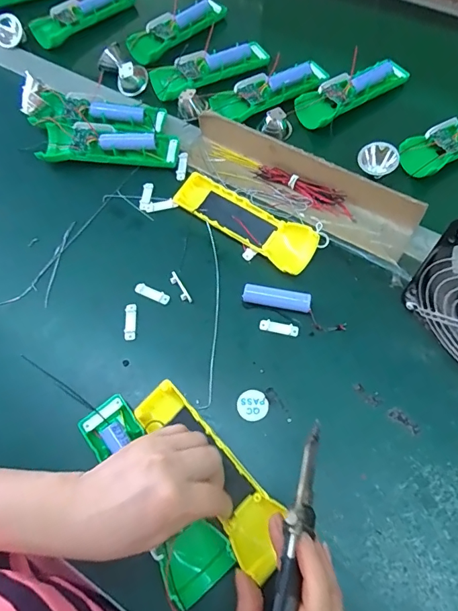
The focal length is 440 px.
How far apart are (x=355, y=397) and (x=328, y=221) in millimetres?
190

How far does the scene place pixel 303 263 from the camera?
454 mm

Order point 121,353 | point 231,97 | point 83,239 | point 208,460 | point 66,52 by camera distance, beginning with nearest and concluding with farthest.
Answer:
point 208,460 → point 121,353 → point 83,239 → point 231,97 → point 66,52

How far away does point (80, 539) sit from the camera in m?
0.30

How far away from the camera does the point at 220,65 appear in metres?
0.58

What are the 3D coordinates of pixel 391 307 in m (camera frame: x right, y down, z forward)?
(0.163, 0.001, 0.439)

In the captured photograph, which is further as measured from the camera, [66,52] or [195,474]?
[66,52]

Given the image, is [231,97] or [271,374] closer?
[271,374]

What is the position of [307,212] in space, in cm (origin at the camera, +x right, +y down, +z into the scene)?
(8.8, -10.4, 48.3)

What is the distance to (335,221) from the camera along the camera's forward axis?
18.94 inches

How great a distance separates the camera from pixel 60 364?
43.5 cm

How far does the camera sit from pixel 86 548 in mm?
296

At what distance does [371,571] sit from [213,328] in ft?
0.77

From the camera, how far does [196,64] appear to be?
0.58 metres

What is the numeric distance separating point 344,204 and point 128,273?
249 millimetres

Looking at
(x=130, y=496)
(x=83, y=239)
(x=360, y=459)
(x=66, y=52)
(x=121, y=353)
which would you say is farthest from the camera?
(x=66, y=52)

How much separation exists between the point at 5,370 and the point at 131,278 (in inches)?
5.97

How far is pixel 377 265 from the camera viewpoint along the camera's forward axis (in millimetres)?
459

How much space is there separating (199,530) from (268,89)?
503mm

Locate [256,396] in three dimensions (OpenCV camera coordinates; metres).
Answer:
(0.025, 0.083, 0.410)

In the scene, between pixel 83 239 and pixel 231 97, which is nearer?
pixel 83 239

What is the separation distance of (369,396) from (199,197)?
0.911 feet

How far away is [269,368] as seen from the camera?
42.1 cm
